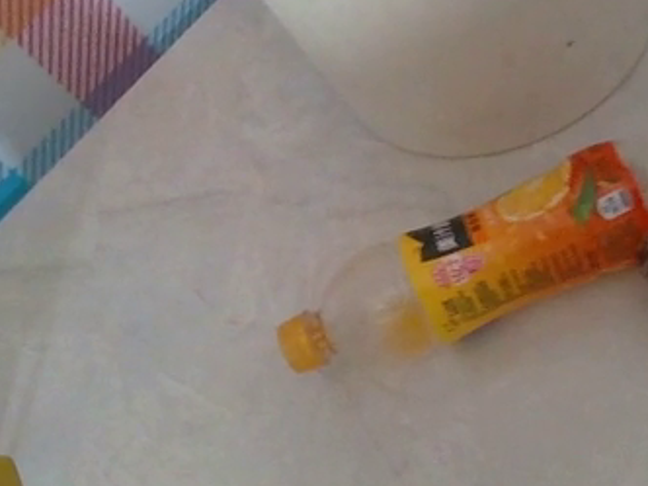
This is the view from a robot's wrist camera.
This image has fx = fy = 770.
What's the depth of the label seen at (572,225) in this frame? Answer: 36.6 cm
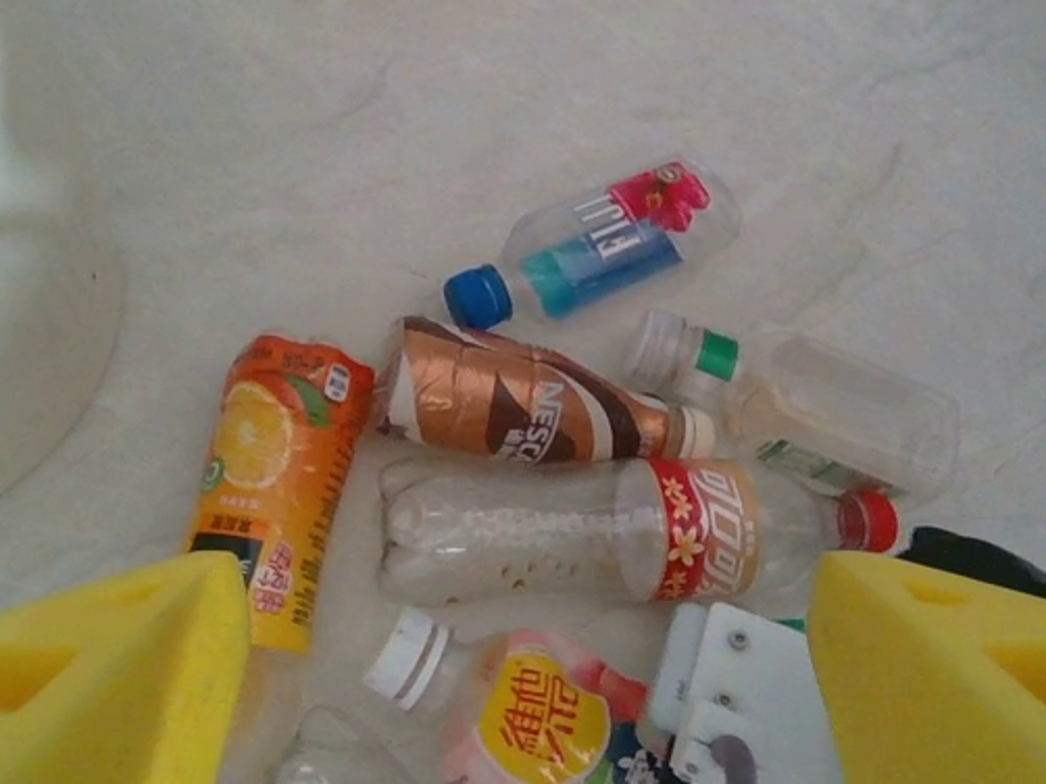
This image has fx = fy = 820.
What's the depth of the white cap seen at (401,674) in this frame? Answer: 30.7 cm
